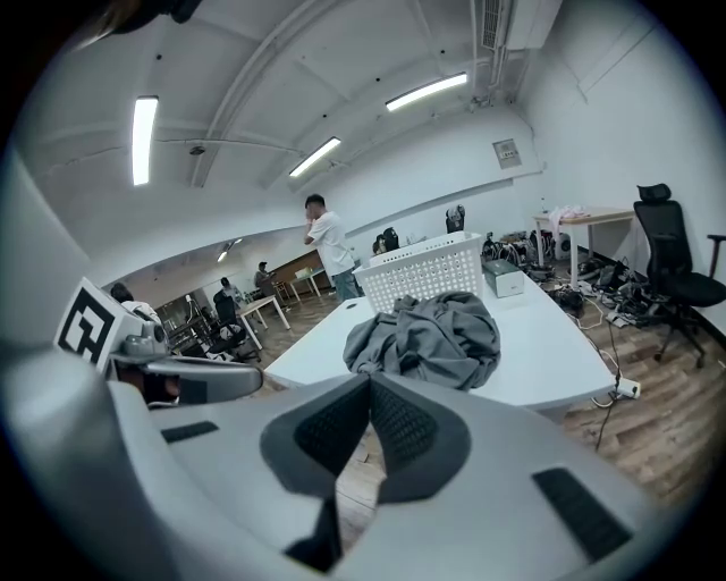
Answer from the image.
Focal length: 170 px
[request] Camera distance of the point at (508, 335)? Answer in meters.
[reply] 0.31
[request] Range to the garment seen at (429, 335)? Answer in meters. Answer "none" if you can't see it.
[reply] 0.27
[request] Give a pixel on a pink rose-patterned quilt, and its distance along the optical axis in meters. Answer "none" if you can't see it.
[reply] none
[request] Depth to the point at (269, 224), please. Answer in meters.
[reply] 3.57
